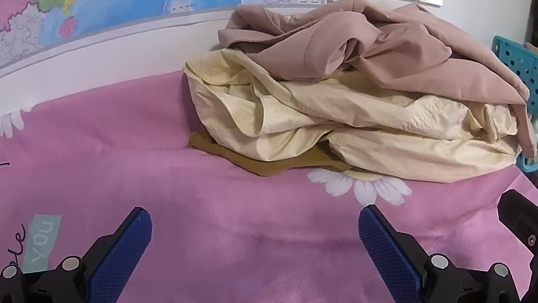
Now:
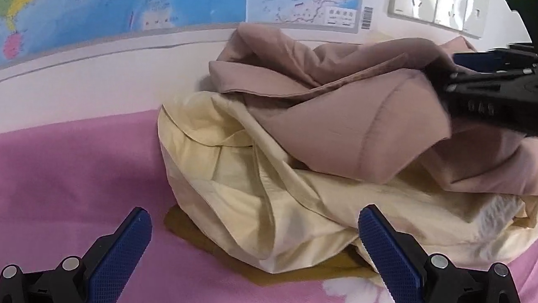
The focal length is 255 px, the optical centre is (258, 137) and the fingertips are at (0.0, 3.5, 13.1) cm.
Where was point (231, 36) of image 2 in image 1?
[232, 15]
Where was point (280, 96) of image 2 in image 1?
[262, 41]
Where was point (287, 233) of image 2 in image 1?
[272, 116]
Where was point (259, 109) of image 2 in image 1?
[251, 53]
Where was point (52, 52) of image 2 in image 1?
[103, 31]
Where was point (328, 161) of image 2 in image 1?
[288, 66]
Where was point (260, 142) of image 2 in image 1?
[253, 69]
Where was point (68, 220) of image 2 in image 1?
[109, 159]
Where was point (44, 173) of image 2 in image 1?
[87, 127]
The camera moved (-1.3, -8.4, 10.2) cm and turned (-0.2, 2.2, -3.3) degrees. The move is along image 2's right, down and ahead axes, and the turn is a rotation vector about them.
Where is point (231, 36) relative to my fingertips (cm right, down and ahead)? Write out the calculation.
Match in image 1: (232, 15)
Lens distortion: too large to triangulate
Depth ≈ 22.1 cm
Right of the camera ≈ -2.5 cm
Down from the camera ≈ -9.3 cm
From the fingertips = (right, down, depth) - fingertips = (-2.5, -9.3, 22.1) - (0.0, 3.5, 13.1) = (-2.5, -12.8, 9.0) cm
If I closed now, would that point be between the fingertips? no
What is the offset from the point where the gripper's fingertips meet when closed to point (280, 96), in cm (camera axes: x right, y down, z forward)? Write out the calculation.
Match in image 1: (262, 41)
Lens distortion: too large to triangulate
Depth ≈ 19.1 cm
Right of the camera = (x - centre x) · depth / focal length = (280 - 258) · 19.1 / 255 = 1.6 cm
Down from the camera = (y - centre y) · depth / focal length = (96 - 137) · 19.1 / 255 = -3.1 cm
From the fingertips = (right, down, depth) - fingertips = (1.6, -3.1, 19.1) - (0.0, 3.5, 13.1) = (1.6, -6.6, 6.0) cm
If I closed now, would that point be between the fingertips? no
